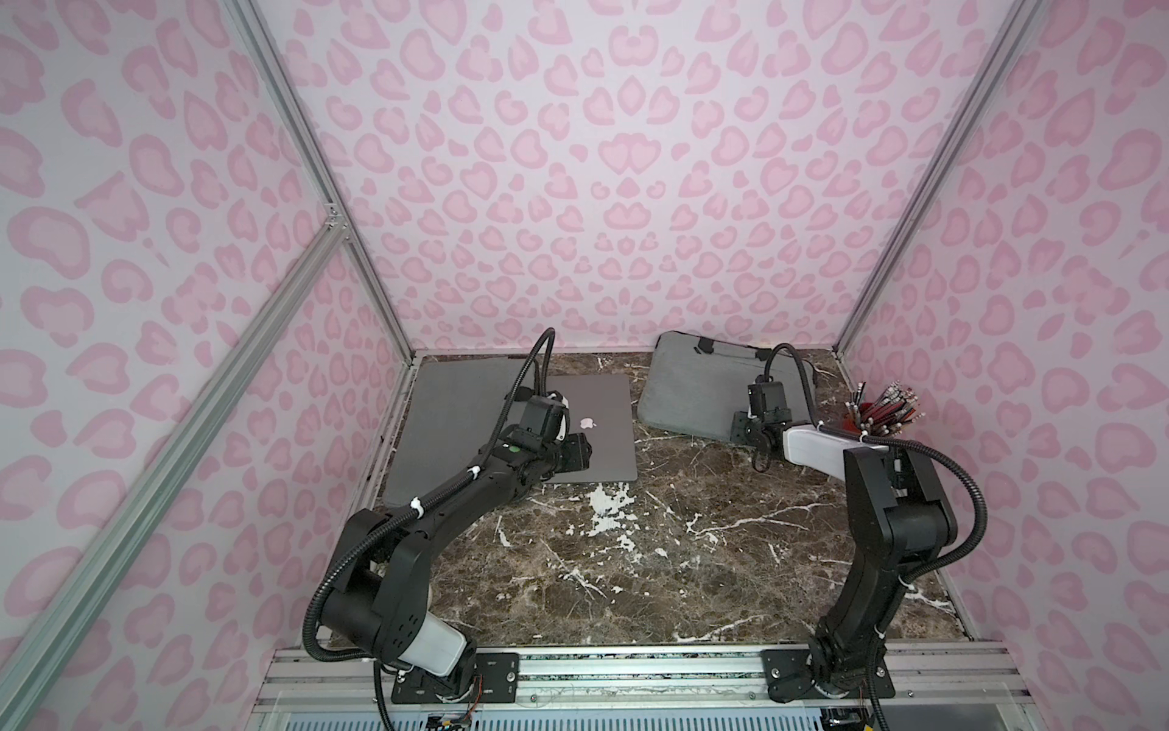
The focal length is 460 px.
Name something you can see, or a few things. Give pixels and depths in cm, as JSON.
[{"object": "aluminium frame brace", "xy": [261, 321], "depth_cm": 73.5}]
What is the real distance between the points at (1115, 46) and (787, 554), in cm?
88.8
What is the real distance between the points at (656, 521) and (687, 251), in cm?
60.7
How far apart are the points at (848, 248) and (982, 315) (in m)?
0.316
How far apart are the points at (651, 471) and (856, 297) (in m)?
0.692
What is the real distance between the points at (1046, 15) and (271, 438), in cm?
141.3
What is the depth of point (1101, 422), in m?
0.639
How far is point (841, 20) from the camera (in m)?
0.736
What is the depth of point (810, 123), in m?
0.851
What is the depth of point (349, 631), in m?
0.443
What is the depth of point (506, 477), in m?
0.601
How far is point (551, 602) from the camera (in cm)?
83.2
